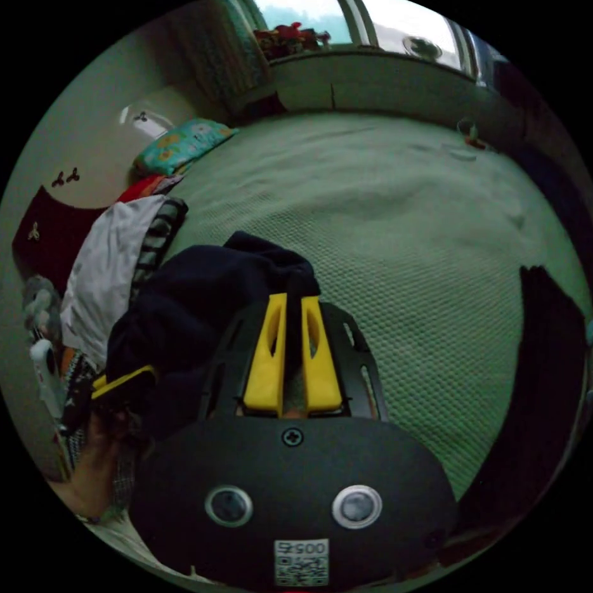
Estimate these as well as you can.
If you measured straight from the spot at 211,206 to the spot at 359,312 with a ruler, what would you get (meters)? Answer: roughly 0.416 m
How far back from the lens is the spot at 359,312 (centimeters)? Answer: roughly 19.6 cm
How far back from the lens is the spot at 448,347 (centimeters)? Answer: roughly 14.8 cm
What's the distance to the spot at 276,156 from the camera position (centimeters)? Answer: roughly 44.2 cm
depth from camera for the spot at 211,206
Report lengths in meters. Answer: roughly 0.381 m
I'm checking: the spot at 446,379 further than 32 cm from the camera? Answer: no
